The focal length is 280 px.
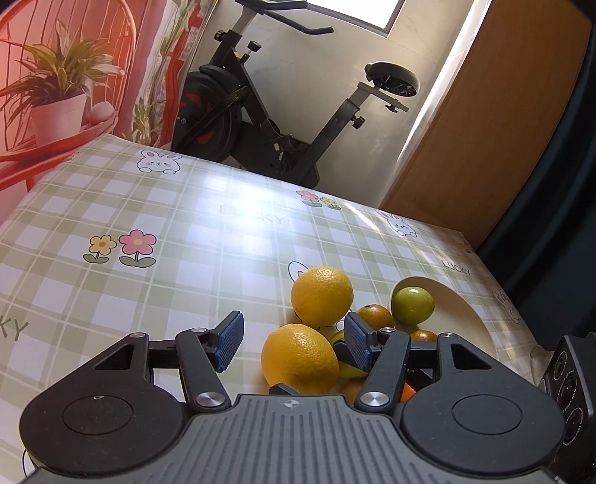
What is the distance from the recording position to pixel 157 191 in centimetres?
32.2

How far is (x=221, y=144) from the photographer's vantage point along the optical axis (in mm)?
1078

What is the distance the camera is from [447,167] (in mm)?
595

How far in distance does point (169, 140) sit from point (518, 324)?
1.29m

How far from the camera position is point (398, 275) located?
379 millimetres

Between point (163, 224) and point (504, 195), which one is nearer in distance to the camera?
point (163, 224)

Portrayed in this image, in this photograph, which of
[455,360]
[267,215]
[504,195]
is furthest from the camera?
[504,195]

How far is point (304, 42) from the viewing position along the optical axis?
100.3cm

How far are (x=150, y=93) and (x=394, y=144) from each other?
111.6 centimetres

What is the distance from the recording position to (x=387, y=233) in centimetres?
46.7

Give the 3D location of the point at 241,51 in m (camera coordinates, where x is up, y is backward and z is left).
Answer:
(0.783, -0.878, 0.200)

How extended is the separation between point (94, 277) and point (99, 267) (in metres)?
0.01

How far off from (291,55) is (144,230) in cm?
119.8

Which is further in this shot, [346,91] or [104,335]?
[346,91]

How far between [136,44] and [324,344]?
2.286ft

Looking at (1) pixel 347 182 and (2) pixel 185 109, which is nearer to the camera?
(2) pixel 185 109

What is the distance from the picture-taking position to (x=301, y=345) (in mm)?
178

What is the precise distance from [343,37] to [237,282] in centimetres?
119.7

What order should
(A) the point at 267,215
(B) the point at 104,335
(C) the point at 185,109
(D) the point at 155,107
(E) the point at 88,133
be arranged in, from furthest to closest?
(C) the point at 185,109 > (D) the point at 155,107 > (E) the point at 88,133 > (A) the point at 267,215 > (B) the point at 104,335

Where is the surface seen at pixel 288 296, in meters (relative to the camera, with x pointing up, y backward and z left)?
(-0.045, -0.278, 0.004)

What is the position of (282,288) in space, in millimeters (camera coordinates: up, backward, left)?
(-38, -282, 10)

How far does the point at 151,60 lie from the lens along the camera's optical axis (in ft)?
1.81

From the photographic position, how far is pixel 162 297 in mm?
220
